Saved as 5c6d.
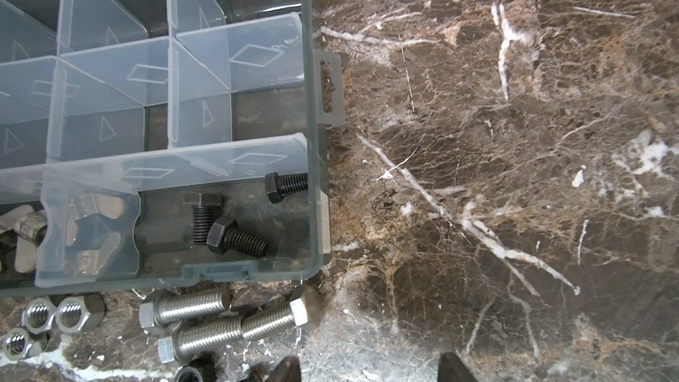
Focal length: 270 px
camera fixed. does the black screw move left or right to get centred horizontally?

right

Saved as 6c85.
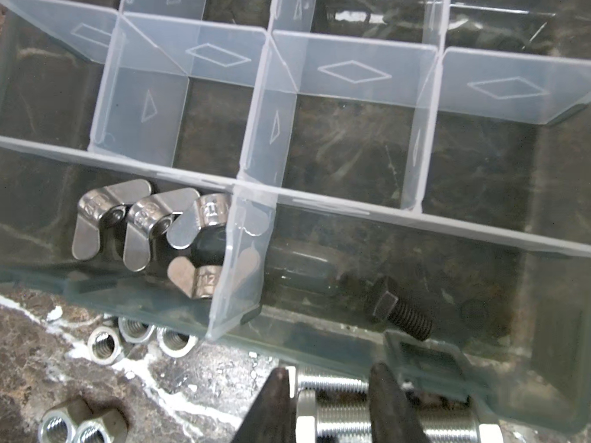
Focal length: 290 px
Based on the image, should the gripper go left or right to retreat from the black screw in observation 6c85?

left

